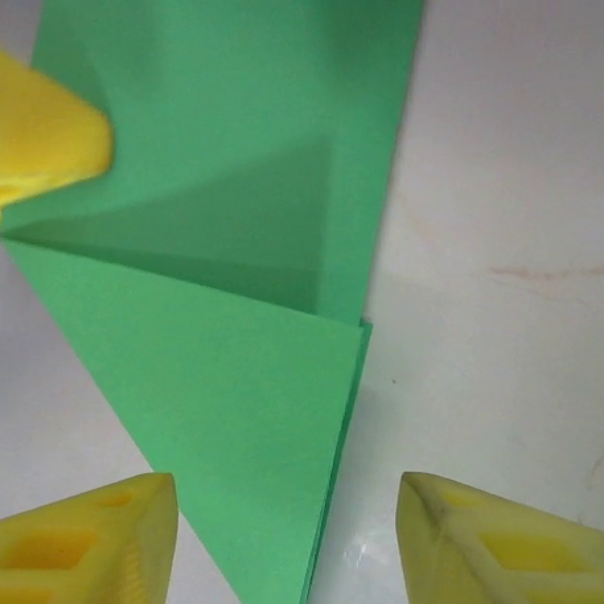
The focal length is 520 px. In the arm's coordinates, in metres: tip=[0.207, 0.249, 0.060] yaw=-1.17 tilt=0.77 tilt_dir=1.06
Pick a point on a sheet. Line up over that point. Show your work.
Sheet: pixel (230, 354)
Where the gripper would land: (383, 461)
Error right in the picture ~ -0.035 m
Error up in the picture ~ 0.028 m
Picture right, in the arm's axes = (cos(yaw), sin(yaw)) = (cos(-1.17), sin(-1.17)) = (0.390, -0.921)
Picture up, in the arm's axes = (-sin(yaw), cos(yaw)) = (0.921, 0.390)
Move = error right * picture right + error up * picture up = -0.035 * (0.390, -0.921) + 0.028 * (0.921, 0.390) = (0.012, 0.043) m
Target = tip + move = (0.207, 0.249) + (0.012, 0.043) = (0.219, 0.292) m
Length of the move = sqrt(0.012**2 + 0.043**2) = 0.045 m
Lined up before the move (within 0.02 m)? 0.045 >= 0.02, so no
